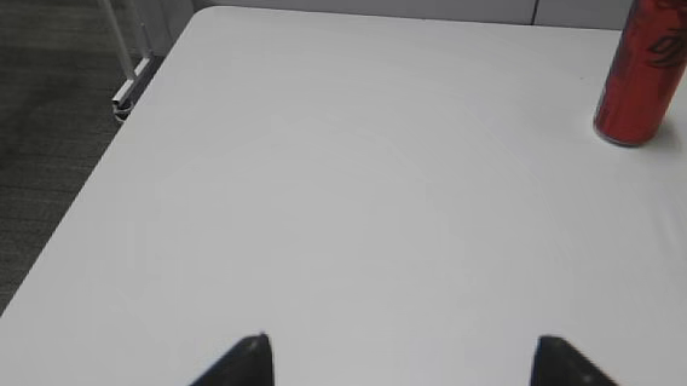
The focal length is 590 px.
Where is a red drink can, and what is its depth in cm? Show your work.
Position in the image: (670, 11)
Edges: (619, 40), (685, 66)
Apparent size = sqrt((685 - 619)**2 + (66 - 40)**2) = 71 px
Real size ~ 5.4 cm
Depth = focal length * real size / apparent size = 590 * 5.4 / 71 = 44.9 cm
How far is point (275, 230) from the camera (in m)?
0.464
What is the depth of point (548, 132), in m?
0.550
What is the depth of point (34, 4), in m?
2.057
